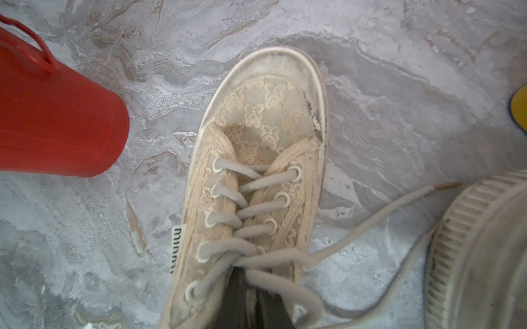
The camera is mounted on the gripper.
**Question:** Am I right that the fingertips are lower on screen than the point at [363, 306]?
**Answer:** no

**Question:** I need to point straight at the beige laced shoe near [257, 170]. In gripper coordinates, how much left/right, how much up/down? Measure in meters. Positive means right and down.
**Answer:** [0.001, -0.036]

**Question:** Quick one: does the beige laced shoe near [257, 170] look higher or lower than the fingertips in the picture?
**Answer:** higher

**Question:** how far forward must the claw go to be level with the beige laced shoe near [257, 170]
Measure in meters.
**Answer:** 0.031

